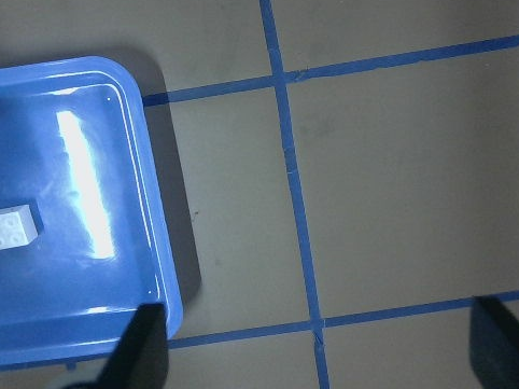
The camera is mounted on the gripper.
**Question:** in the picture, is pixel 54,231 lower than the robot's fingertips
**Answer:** no

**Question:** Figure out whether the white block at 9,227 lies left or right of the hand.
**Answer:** left

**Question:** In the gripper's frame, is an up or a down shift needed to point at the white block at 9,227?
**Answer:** down

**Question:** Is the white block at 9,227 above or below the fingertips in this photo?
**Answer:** above

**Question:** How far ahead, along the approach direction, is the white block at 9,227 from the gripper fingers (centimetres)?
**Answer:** about 27.5 centimetres

